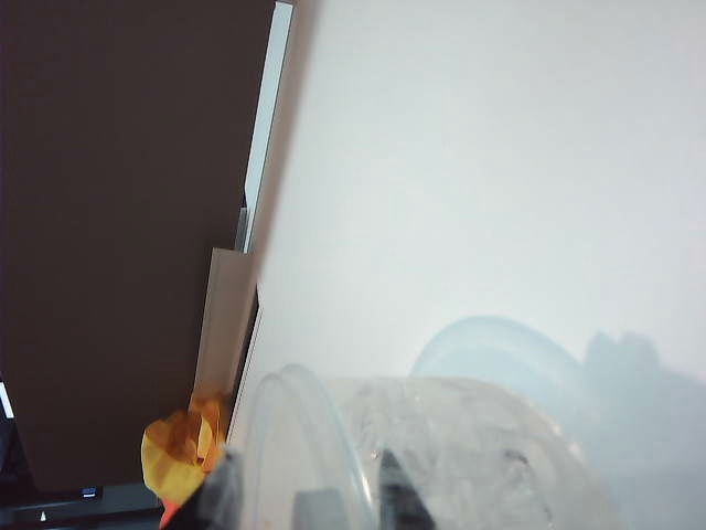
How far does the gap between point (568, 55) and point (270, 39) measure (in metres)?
0.438

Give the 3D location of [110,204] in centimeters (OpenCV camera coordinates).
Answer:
(-30.0, -7.1, 60.9)

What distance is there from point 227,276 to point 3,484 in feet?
16.045

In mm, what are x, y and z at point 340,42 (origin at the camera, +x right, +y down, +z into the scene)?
(-14, -158, 361)

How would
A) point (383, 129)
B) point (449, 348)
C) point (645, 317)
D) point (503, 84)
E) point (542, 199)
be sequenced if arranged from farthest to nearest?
point (383, 129) > point (449, 348) > point (503, 84) > point (542, 199) > point (645, 317)

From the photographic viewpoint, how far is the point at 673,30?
0.385ft

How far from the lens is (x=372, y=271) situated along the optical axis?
0.285 metres

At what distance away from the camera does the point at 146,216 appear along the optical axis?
2.076 ft

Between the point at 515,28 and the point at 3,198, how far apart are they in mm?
602

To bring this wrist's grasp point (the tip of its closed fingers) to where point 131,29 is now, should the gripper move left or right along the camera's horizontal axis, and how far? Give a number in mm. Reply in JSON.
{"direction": "left", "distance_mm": 207}

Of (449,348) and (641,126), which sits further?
(449,348)

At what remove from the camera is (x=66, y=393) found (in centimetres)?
83.8

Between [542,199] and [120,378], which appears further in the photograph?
[120,378]

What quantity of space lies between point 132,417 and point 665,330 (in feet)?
3.247

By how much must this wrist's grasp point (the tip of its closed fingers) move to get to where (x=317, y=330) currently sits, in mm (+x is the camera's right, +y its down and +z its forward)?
(-23, 14, 288)

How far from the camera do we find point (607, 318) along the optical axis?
5.19 inches

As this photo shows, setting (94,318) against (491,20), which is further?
(94,318)

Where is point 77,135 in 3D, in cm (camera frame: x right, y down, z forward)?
(-30.1, -13.7, 53.8)

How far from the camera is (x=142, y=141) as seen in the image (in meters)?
0.562

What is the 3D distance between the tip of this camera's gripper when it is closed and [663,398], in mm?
81

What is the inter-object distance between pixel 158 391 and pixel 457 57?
0.851m

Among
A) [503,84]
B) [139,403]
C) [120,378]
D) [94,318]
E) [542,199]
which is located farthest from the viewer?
[139,403]

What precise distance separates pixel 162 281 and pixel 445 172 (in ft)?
1.956

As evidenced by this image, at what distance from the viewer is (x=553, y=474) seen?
0.135 meters

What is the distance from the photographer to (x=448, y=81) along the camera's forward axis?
0.215m

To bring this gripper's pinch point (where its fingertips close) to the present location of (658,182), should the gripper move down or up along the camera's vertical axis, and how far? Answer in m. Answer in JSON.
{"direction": "up", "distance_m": 0.056}

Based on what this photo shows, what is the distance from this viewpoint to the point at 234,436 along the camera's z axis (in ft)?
2.521
